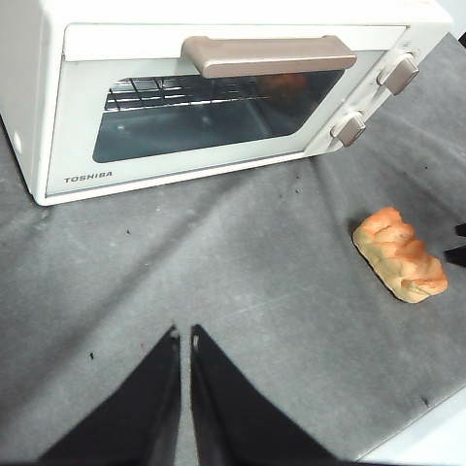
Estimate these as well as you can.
<question>is the whole bread thinner than 1 inch across</question>
<answer>nope</answer>
<question>What's your best estimate of how long the whole bread is? Use a full sentence.</question>
<answer>The estimate for the length of the whole bread is 4.1 inches.</answer>
